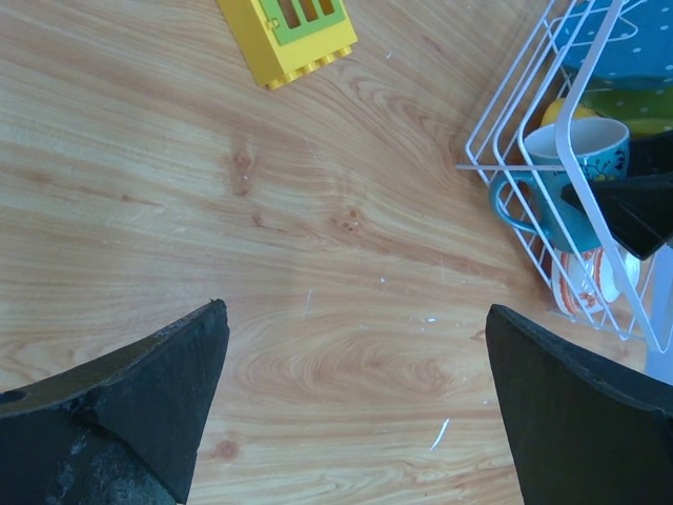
How much does the wrist need to advance for the fingertips to be even with the blue cup near x=602, y=136?
Options: 473 mm | 245 mm
Answer: 245 mm
How far is the blue cup near x=602, y=136 laterally from where the fingertips are?
Options: 208 mm to the left | 208 mm to the right
Answer: 208 mm to the right
